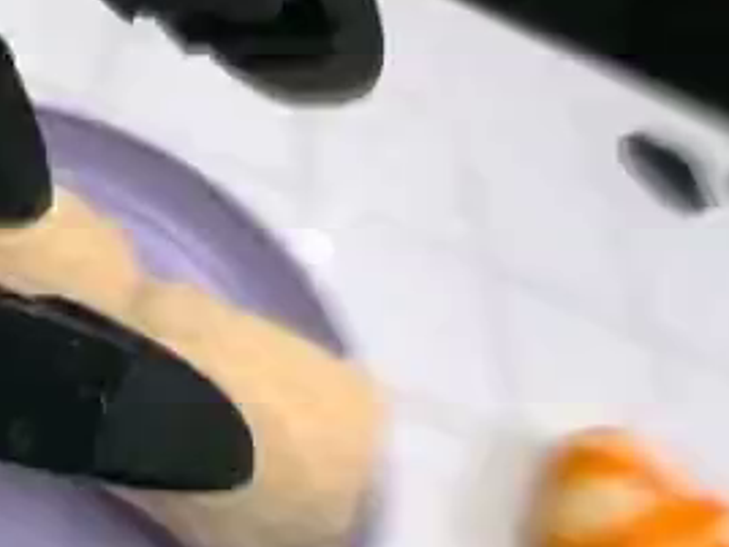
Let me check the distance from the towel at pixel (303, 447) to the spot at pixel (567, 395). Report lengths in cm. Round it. roughly 19 cm
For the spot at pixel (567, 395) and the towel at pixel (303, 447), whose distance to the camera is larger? the spot at pixel (567, 395)
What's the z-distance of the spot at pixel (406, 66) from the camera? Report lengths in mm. roughly 545 mm
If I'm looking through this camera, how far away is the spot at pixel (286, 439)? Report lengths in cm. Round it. roughly 28 cm
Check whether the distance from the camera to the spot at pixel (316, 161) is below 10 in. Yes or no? no
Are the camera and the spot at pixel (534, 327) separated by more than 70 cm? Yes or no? no
